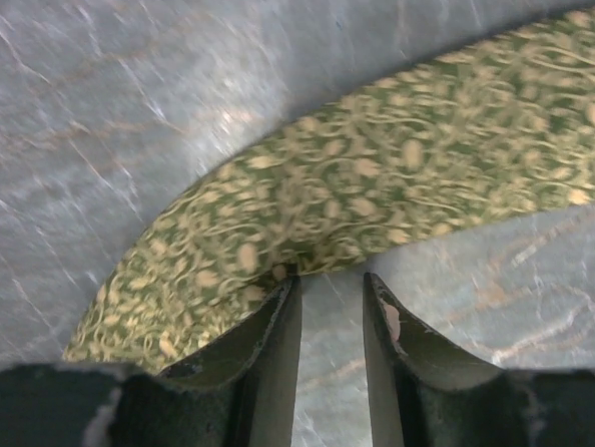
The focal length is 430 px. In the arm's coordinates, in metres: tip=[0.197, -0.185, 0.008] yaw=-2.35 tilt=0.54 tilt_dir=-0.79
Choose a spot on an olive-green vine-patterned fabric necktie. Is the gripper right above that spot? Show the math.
Olive-green vine-patterned fabric necktie: at (583, 109)
Spot straight below the gripper: (329, 282)
Error right in the image ≈ 0.075 m
Error up in the image ≈ 0.058 m
Image right, in the arm's axes = (cos(yaw), sin(yaw)) = (cos(-2.35), sin(-2.35)) = (-0.703, -0.711)
Image up, in the arm's axes = (-sin(yaw), cos(yaw)) = (0.711, -0.703)
Move = error right * image right + error up * image up = 0.075 * (-0.703, -0.711) + 0.058 * (0.711, -0.703) = (-0.011, -0.094) m
Target = tip + move = (0.197, -0.185) + (-0.011, -0.094) = (0.186, -0.279) m
Length of the move = sqrt((-0.011)^2 + (-0.094)^2) = 0.095 m
Lined up (within 0.02 m)? 0.095 >= 0.02, so no
